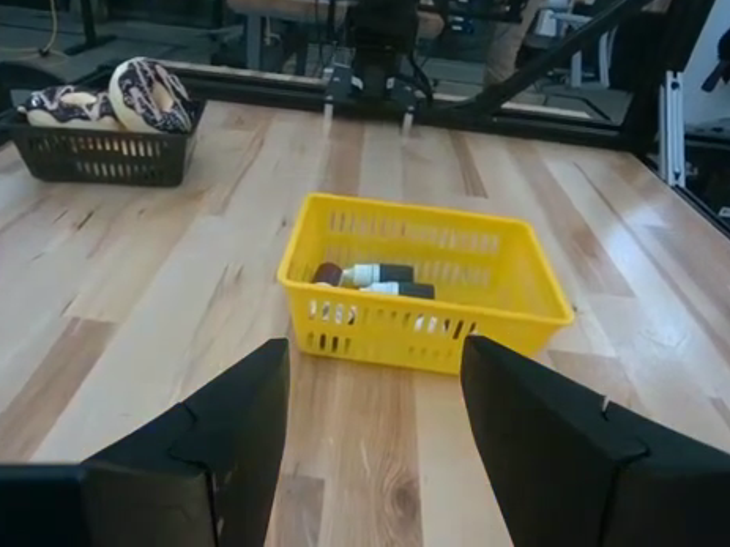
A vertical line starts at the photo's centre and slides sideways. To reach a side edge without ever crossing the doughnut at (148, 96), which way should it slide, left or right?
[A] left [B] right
[B] right
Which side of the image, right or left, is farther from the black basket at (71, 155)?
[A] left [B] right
[B] right
